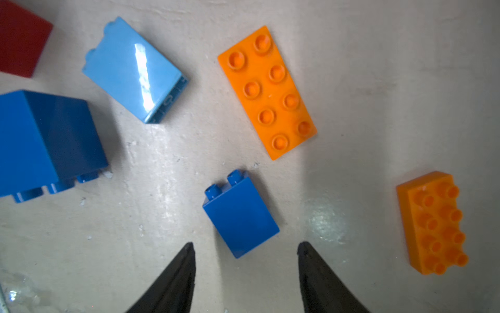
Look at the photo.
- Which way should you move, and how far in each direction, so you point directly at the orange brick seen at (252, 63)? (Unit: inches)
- 0.1 in to the right, 3.4 in up
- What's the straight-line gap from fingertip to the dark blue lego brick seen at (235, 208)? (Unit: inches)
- 1.0 in
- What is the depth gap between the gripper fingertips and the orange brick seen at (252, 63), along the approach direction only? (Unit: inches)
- 1.8 in
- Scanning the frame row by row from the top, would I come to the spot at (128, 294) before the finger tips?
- no
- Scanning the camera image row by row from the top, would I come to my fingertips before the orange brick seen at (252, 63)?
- no
